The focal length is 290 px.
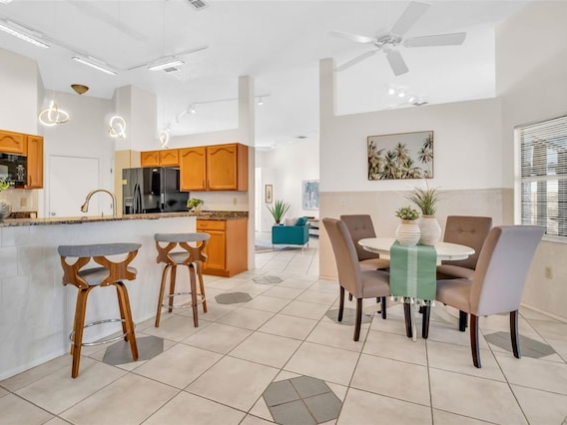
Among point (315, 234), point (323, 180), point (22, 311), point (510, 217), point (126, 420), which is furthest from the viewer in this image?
point (315, 234)

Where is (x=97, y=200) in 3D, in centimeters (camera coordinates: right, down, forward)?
(-348, -23, 540)

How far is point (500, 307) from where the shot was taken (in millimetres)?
2137

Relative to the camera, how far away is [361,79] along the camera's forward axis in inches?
193

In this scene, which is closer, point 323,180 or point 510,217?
point 510,217

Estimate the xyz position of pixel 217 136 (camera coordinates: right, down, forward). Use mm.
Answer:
(-1522, -1750, 6668)

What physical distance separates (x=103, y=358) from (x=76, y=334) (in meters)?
0.37

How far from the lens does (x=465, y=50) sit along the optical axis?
4.10 m

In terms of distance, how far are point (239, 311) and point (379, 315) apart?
145cm

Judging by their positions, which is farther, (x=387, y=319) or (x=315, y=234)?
(x=315, y=234)

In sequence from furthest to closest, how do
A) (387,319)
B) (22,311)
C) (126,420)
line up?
(387,319) > (22,311) > (126,420)

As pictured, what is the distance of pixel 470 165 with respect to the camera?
376cm

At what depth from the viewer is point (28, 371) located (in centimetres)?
193

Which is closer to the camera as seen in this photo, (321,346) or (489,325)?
(321,346)

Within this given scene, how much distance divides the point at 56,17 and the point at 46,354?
350 centimetres

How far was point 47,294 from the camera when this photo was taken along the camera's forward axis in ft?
6.83

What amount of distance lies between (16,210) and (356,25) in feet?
17.6

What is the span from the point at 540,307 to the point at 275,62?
449cm

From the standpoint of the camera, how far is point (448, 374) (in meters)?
1.98

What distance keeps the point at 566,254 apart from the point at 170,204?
492cm

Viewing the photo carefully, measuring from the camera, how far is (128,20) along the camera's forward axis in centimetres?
331

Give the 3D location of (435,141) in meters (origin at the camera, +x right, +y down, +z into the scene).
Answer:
(1.99, -0.94, 3.88)

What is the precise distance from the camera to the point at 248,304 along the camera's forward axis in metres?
3.29
